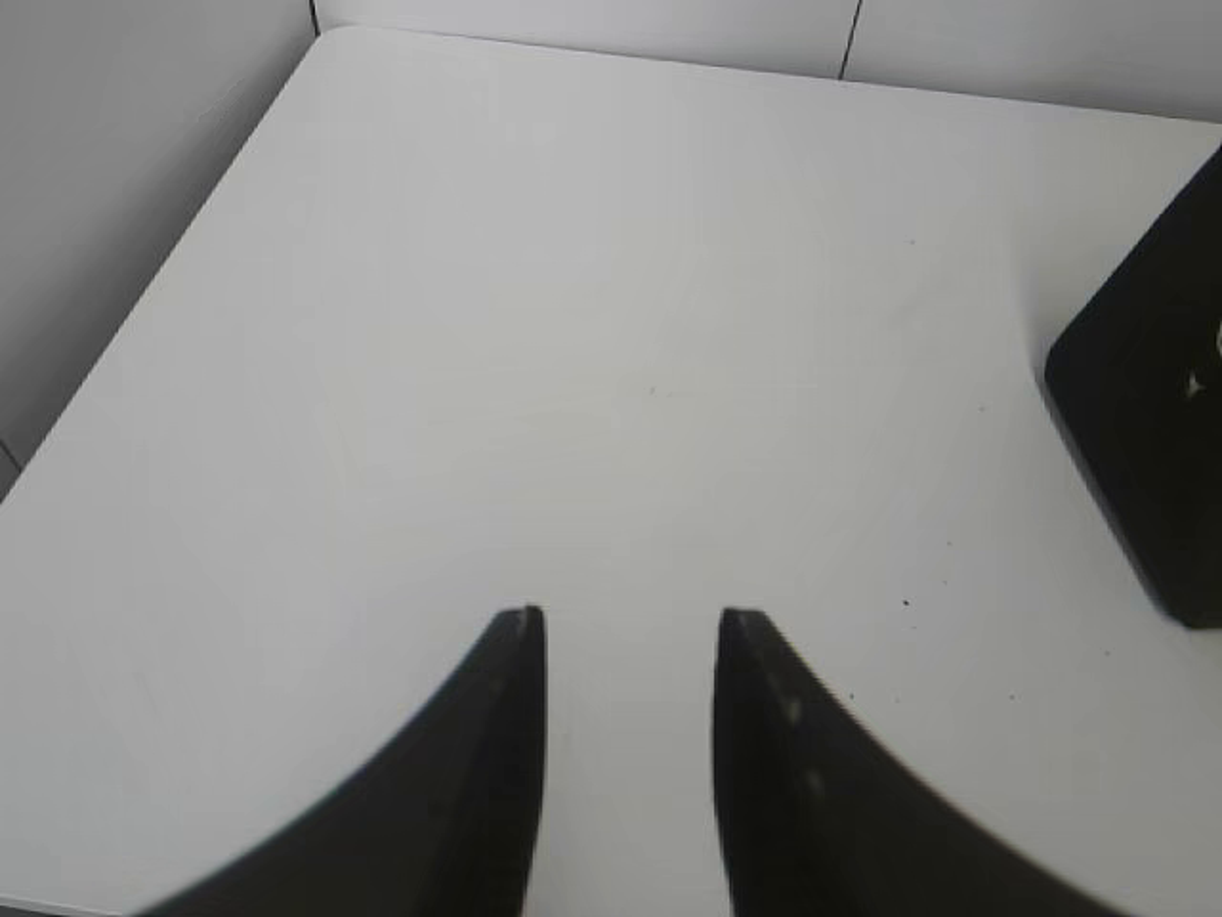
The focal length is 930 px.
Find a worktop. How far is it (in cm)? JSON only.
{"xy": [575, 346], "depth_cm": 47.6}
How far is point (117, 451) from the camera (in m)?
0.408
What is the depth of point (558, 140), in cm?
60.9
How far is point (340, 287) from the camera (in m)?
0.493
